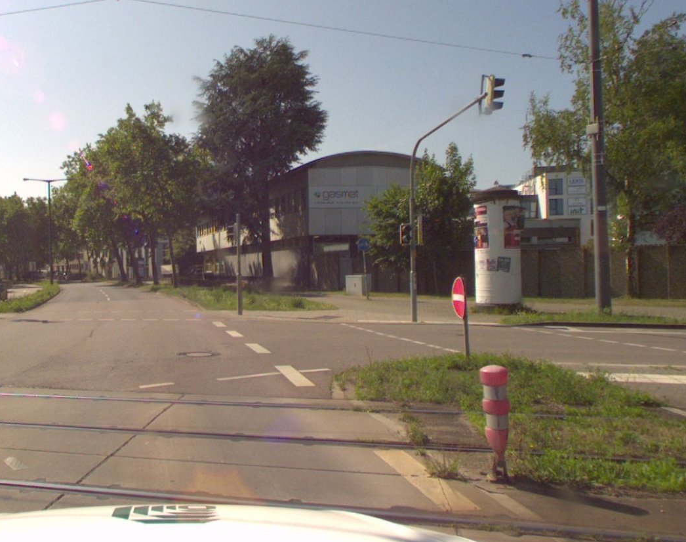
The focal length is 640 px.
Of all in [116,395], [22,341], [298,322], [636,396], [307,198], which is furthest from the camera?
[307,198]

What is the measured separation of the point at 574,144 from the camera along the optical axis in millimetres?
28948

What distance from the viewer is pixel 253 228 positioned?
43.3m

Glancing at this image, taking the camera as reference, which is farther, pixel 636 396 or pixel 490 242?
pixel 490 242

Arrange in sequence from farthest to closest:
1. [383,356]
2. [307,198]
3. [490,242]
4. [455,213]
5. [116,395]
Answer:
[307,198] > [455,213] > [490,242] > [383,356] > [116,395]

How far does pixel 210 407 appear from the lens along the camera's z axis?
7.03 m

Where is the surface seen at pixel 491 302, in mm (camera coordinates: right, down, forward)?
(4627, 1063, 24158)

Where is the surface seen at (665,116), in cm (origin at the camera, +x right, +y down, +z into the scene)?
(1125, -567, 2812)

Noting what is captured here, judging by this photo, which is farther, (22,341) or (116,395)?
(22,341)

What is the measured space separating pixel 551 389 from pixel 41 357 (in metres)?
7.50

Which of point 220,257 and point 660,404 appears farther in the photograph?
point 220,257

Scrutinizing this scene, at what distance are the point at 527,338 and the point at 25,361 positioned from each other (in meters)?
10.2

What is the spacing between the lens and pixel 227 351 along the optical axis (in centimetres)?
1121

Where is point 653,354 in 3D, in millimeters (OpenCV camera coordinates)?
(4695, 1335, 12203)

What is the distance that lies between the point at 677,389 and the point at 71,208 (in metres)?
71.1

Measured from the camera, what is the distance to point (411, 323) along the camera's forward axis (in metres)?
18.6

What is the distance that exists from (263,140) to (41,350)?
3477cm

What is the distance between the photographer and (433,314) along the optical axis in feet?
74.4

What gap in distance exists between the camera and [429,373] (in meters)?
8.57

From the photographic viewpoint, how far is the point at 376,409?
7.21 m

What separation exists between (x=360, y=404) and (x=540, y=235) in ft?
169

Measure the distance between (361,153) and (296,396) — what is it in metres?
41.0

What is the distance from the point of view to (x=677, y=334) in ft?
54.3
